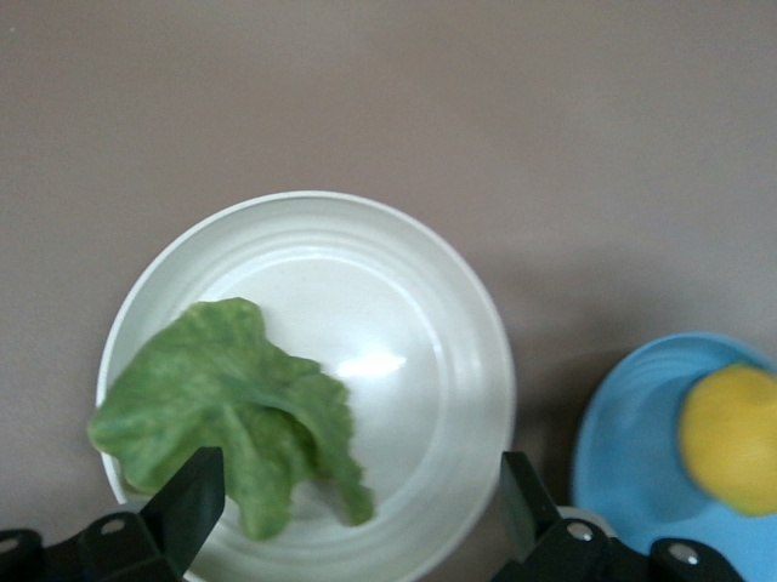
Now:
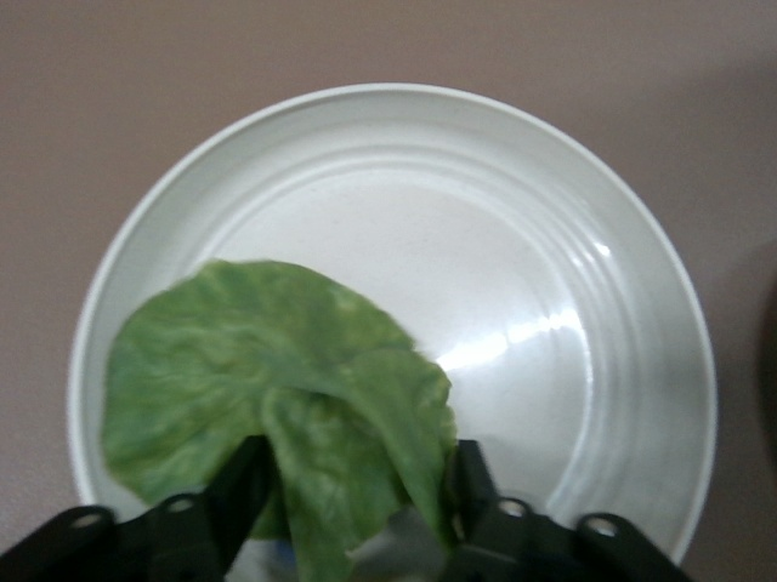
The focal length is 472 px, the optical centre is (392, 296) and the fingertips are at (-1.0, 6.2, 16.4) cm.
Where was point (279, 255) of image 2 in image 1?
[246, 297]
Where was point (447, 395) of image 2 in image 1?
[345, 399]
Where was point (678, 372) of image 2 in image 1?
[495, 406]
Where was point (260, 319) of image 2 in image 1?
[232, 349]
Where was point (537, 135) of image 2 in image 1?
[426, 241]
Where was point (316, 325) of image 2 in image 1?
[268, 358]
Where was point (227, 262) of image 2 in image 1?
[208, 303]
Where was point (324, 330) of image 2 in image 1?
[274, 361]
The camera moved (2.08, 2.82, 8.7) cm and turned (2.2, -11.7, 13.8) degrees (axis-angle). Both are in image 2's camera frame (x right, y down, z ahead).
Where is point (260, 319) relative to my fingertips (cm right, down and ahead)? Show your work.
In image 1: (232, 349)
Lens distortion: small
Corrected for the turn = (232, 349) rotated by (-2.2, 11.7, -13.8) degrees = (351, 389)
Disparity in x = 351 − 260 = 91 px
Pixels from centre = 351 − 392 = -41 px
Depth = (focal length × move right − pixels from centre × move ahead) / disparity = (472 × 2.08 − (-41) × 8.7) / 91 = (981.76 − (-356.7)) / 91 = 1338.46 / 91 = 14.7 cm
Right of the camera = (x − centre x) × depth / focal length = (260 − 392) × 14.7 / 472 = -4.1 cm
Down from the camera = (y − centre y) × depth / focal length = (319 − 296) × 14.7 / 472 = 0.7 cm
Offset = (right, down, depth) − fingertips = (-4.1, 0.7, 14.7) − (-1.0, 6.2, 16.4) = (-3.1, -5.5, -1.7) cm
Between the fingers? no
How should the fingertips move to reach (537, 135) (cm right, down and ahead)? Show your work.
In image 1: (426, 241)
Lens distortion: small
Corrected for the turn = (426, 241) rotated by (-2.2, 11.7, -13.8) degrees = (512, 239)
Disparity in y = 239 − 135 = 104 px
Pixels from centre = 239 − 296 = -57 px
Depth = (focal length × move down − pixels from centre × move ahead) / disparity = (472 × 2.82 − (-57) × 8.7) / 104 = (1331.04 − (-495.9)) / 104 = 1826.94 / 104 = 17.6 cm
Right of the camera = (x − centre x) × depth / focal length = (537 − 392) × 17.6 / 472 = 5.4 cm
Down from the camera = (y − centre y) × depth / focal length = (135 − 296) × 17.6 / 472 = -6.0 cm
Offset = (right, down, depth) − fingertips = (5.4, -6.0, 17.6) − (-1.0, 6.2, 16.4) = (6.4, -12.2, 1.2) cm
Between the fingers? no
